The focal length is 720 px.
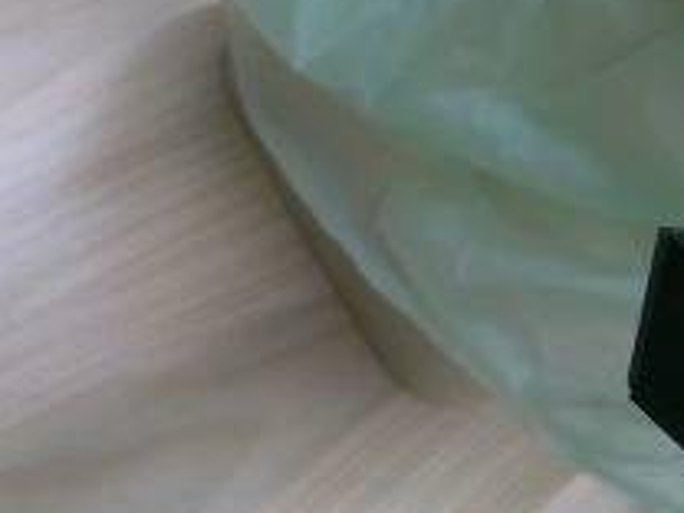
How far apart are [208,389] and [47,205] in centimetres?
6.7

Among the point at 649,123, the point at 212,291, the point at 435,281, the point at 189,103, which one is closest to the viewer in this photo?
the point at 649,123

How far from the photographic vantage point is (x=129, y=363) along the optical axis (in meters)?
0.182

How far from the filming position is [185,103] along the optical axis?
22.2 centimetres

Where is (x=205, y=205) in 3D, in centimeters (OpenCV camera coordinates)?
(-4.1, -1.5, 21.1)

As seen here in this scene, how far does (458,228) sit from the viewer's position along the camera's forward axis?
138 mm

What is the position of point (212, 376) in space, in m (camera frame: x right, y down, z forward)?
(-0.036, 0.032, 0.192)

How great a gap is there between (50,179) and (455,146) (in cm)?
12.3

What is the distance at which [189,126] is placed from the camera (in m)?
0.219

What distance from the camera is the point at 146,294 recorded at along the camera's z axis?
192mm

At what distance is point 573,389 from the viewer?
0.452 feet

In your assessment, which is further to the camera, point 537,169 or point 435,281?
point 435,281

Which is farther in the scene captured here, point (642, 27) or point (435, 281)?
point (435, 281)

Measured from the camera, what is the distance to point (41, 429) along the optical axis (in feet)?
0.545

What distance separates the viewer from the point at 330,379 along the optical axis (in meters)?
0.209

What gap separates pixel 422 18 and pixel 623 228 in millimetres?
44

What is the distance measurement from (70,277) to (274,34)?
9.2 cm

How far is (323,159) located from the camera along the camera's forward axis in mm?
169

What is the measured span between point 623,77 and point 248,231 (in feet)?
0.397

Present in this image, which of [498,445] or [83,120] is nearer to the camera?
[83,120]

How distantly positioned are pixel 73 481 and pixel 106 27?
139 millimetres

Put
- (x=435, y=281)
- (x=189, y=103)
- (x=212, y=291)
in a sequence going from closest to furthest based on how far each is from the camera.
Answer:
(x=435, y=281)
(x=212, y=291)
(x=189, y=103)

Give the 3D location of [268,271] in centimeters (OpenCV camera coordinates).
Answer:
(-2.3, 0.4, 21.3)
